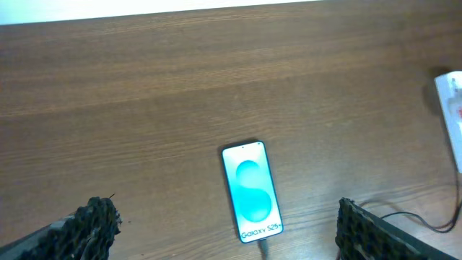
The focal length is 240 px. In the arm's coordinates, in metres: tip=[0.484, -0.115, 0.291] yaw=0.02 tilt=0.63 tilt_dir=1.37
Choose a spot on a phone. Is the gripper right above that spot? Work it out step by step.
Phone: at (253, 192)
Spot straight below the gripper: (201, 179)
Offset right in the picture ≈ 0.086 m
Offset up in the picture ≈ -0.021 m
Picture right, in the arm's axes = (cos(yaw), sin(yaw)) = (cos(0.02), sin(0.02)) = (1.000, 0.020)
Picture up, in the arm's axes = (-sin(yaw), cos(yaw)) = (-0.020, 1.000)
Move = offset right × picture right + offset up × picture up = 0.086 × (1.000, 0.020) + (-0.021) × (-0.020, 1.000) = (0.086, -0.019) m
Goal = tip + move = (0.484, -0.115) + (0.086, -0.019) = (0.570, -0.134) m
Length of the move = √(0.086² + (-0.019)²) = 0.088 m
Lined up (within 0.02 m)? 0.088 ≥ 0.02, so no
